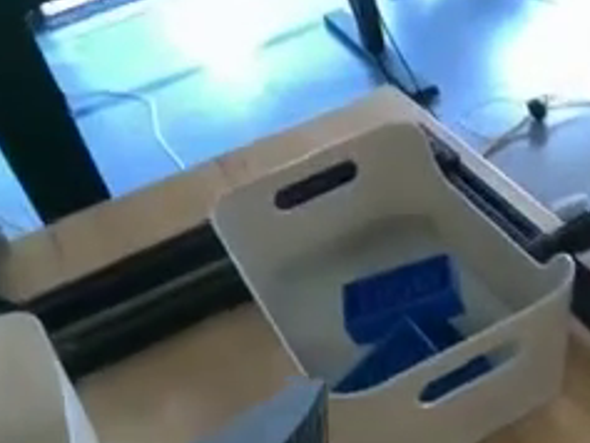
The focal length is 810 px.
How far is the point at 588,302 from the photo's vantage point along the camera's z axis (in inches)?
17.37

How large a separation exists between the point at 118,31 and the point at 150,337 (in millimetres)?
2958

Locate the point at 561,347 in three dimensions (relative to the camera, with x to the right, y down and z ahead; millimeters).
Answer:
(132, 62, 382)

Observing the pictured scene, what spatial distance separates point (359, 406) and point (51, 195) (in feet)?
2.09

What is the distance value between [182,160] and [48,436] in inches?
78.51

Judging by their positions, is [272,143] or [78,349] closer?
[78,349]

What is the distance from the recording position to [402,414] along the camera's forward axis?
0.35m

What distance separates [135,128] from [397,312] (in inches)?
91.74

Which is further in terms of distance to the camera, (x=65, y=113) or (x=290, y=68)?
(x=290, y=68)

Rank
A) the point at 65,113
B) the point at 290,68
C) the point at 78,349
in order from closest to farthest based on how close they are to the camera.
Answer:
the point at 78,349
the point at 65,113
the point at 290,68

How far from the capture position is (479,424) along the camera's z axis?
382 mm

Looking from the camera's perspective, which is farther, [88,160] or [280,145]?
[88,160]

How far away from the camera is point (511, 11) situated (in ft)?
8.93

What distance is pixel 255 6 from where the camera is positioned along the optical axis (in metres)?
3.20

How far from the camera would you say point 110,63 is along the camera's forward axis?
10.103 ft

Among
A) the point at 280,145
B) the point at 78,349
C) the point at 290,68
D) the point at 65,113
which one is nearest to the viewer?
the point at 78,349

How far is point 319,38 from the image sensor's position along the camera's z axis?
2.87 m

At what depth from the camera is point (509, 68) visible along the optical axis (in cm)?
242.5

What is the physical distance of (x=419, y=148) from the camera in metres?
0.50

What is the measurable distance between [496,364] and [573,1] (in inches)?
101.94

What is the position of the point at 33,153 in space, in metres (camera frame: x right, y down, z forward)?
(-0.257, -0.067, 0.880)

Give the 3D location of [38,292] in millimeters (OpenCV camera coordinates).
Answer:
(-169, 49, 584)

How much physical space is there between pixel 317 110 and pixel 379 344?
2112 mm
